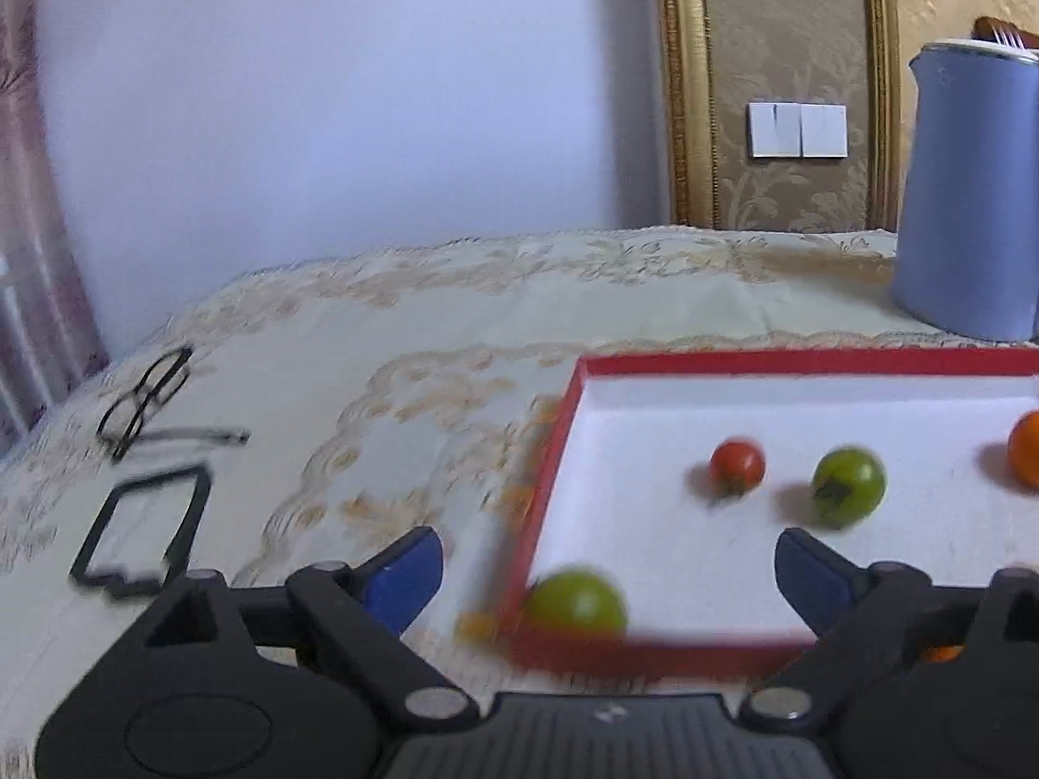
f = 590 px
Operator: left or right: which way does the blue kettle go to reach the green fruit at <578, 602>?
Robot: left
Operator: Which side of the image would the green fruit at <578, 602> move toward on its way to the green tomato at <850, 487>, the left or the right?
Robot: right
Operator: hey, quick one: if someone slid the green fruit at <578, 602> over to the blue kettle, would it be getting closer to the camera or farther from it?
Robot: farther
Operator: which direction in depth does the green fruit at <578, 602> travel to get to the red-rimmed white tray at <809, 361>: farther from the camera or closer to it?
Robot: farther
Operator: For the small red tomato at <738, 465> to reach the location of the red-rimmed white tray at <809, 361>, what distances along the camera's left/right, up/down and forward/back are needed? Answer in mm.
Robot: right 56, up 50, forward 62
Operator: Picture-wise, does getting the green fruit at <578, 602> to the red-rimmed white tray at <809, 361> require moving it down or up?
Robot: up
